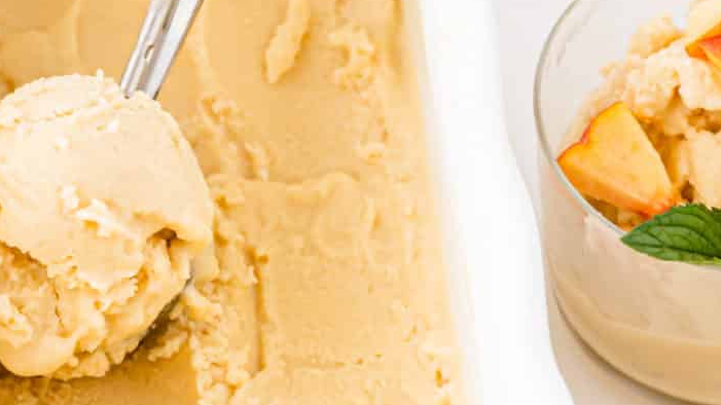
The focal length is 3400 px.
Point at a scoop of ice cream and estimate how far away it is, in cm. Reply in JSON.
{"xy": [73, 226], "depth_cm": 68.0}
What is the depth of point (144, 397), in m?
0.693
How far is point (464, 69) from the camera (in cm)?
68.1
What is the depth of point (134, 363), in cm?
69.7
